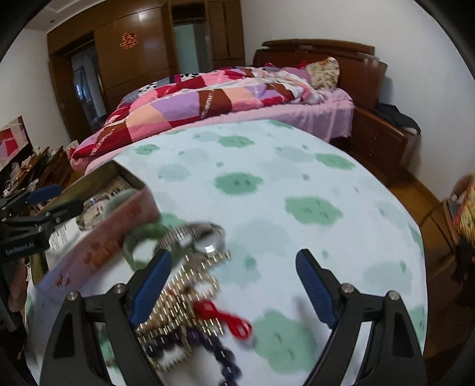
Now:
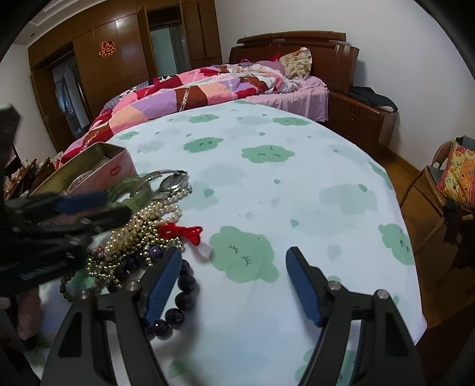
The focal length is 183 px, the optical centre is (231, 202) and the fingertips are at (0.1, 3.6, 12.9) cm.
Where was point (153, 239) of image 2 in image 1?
[189, 320]
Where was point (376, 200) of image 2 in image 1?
[411, 279]
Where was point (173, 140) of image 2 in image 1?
[201, 170]
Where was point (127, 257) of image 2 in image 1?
[161, 336]
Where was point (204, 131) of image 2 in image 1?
[238, 163]
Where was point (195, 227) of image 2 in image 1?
[241, 320]
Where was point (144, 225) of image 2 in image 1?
[177, 302]
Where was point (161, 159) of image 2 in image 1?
[188, 196]
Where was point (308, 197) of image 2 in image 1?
[354, 276]
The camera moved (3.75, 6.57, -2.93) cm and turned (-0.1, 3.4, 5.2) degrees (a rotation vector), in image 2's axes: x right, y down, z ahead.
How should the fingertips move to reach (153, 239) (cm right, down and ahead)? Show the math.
Same point in image 1: (189, 320)
Lens distortion: too large to triangulate
Depth ≈ 15.0 cm
Right of the camera ≈ -7.0 cm
Down from the camera ≈ 3.3 cm
From the fingertips = (right, down, depth) - fingertips = (-7.0, 3.3, 15.0) - (0.1, 3.6, 12.9) = (-7.1, -0.3, 2.1) cm
Between the fingers? no
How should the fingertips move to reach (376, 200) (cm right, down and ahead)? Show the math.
Same point in image 1: (411, 279)
Lens distortion: too large to triangulate
Depth ≈ 14.4 cm
Right of the camera ≈ 15.0 cm
Down from the camera ≈ -0.2 cm
From the fingertips = (right, down, depth) - fingertips = (15.0, -0.2, 14.4) - (0.1, 3.6, 12.9) = (14.9, -3.8, 1.5) cm
Between the fingers? no
